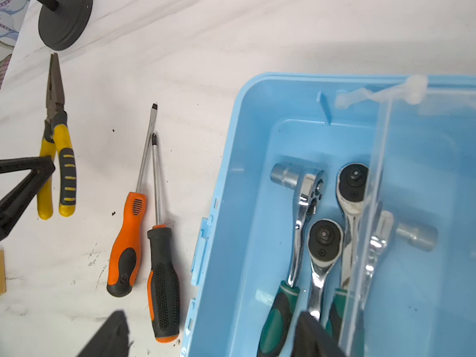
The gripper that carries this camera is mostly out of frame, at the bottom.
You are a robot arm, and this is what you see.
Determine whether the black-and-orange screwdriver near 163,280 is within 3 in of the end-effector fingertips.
No
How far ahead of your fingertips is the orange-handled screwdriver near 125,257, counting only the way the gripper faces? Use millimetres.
Approx. 166 mm
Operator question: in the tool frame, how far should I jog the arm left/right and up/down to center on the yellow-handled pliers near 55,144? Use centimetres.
14.6 cm left / 2.5 cm down
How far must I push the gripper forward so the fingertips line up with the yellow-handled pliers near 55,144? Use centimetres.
Approx. 20.4 cm
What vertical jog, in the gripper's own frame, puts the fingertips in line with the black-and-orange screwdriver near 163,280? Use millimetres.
127 mm down
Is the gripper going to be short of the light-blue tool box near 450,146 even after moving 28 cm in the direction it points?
No
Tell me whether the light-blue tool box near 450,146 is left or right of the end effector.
Right
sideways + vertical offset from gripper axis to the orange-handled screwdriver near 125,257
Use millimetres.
82 mm left / 126 mm down
